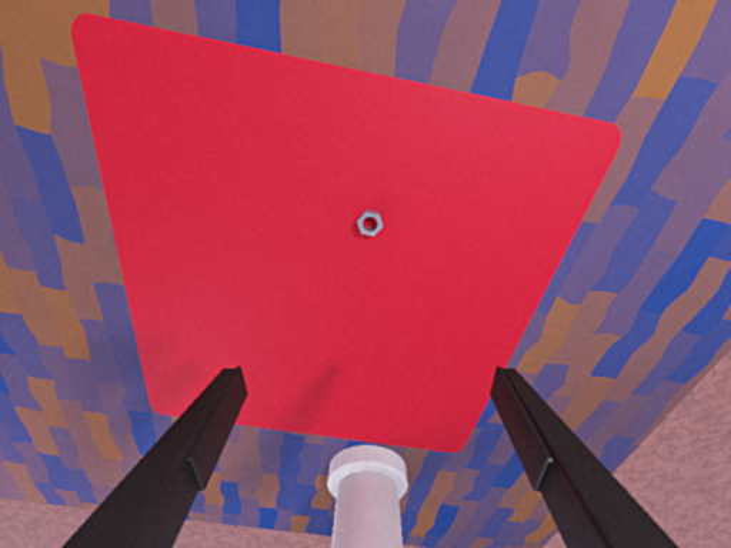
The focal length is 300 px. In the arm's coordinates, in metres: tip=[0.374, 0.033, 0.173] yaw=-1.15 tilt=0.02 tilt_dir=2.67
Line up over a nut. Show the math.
Nut: at (366, 229)
Going straight down, the gripper lands at: (370, 254)
Offset right in the image ≈ -0.003 m
Offset up in the image ≈ 0.022 m
Image right, in the arm's axes = (cos(yaw), sin(yaw)) = (cos(-1.15), sin(-1.15)) = (0.408, -0.913)
Image up, in the arm's axes = (-sin(yaw), cos(yaw)) = (0.913, 0.408)
Move = offset right × image right + offset up × image up = -0.003 × (0.408, -0.913) + 0.022 × (0.913, 0.408) = (0.019, 0.012) m
Target = tip + move = (0.374, 0.033) + (0.019, 0.012) = (0.393, 0.045) m
Length of the move = √(0.019² + 0.012²) = 0.022 m
Lined up to begin with (within 0.02 m)? 0.022 ≥ 0.02, so no
